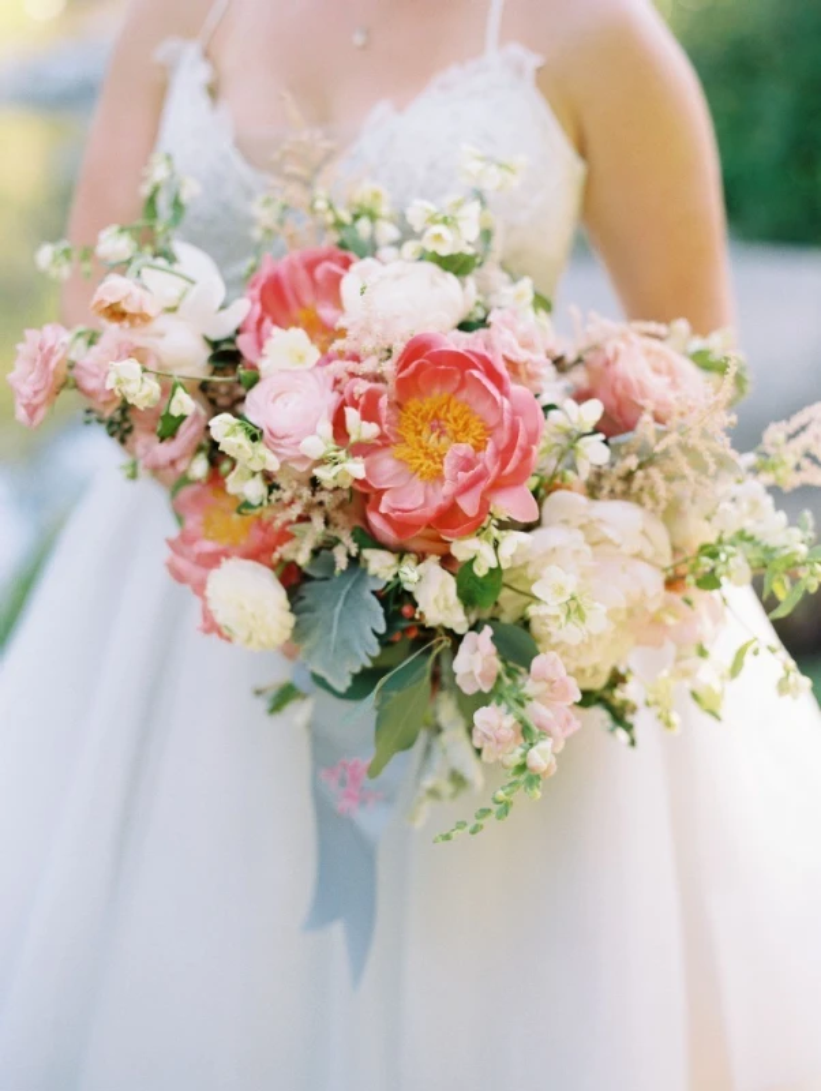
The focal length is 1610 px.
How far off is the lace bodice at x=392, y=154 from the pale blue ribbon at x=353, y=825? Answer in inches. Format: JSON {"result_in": 19.3}
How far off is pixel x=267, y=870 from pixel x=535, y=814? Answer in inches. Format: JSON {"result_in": 7.8}
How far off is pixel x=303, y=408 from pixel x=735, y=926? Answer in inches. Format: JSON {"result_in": 19.5}
